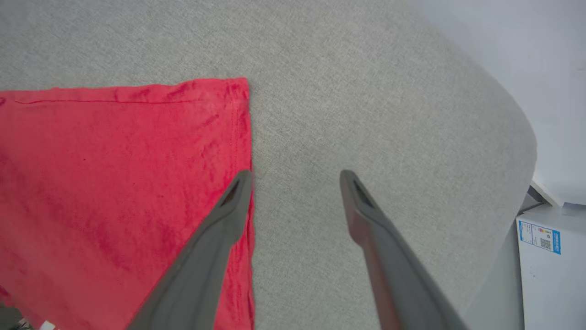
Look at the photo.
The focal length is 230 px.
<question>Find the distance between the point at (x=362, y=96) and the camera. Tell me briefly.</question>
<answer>The point at (x=362, y=96) sits 23.0 cm from the camera.</answer>
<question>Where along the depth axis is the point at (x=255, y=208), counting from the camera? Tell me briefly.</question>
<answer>Measured from the camera, the point at (x=255, y=208) is 20.9 cm away.</answer>
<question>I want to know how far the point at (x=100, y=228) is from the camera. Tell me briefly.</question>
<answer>The point at (x=100, y=228) sits 18.6 cm from the camera.</answer>
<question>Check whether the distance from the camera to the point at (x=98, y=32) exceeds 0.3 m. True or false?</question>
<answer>False</answer>
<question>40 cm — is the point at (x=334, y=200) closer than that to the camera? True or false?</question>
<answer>True</answer>
